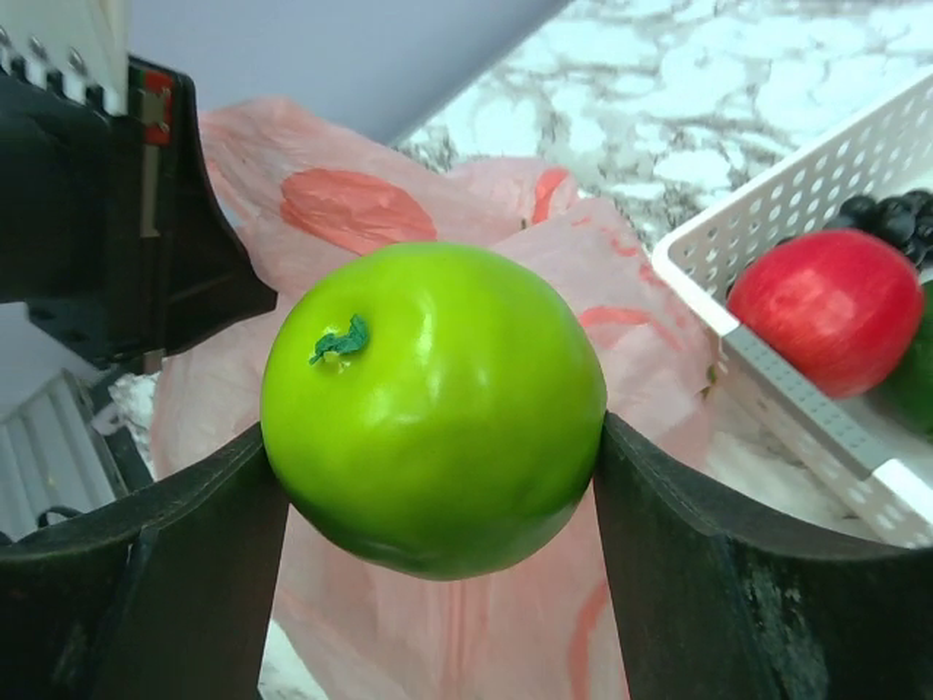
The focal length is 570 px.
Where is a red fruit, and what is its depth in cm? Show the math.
Position in the image: (834, 298)
Endpoints: (774, 248), (900, 356)
Span in pixels = sqrt((900 - 774)^2 + (356 - 248)^2) = 166 px
Actual span ≈ 6.9 cm
Depth = focal length * actual span / span in pixels = 570 * 6.9 / 166 = 23.7 cm
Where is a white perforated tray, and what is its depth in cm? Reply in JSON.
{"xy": [876, 465], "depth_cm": 21.3}
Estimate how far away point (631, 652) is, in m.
0.110
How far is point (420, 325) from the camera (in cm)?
10.8
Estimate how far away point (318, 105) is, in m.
0.552
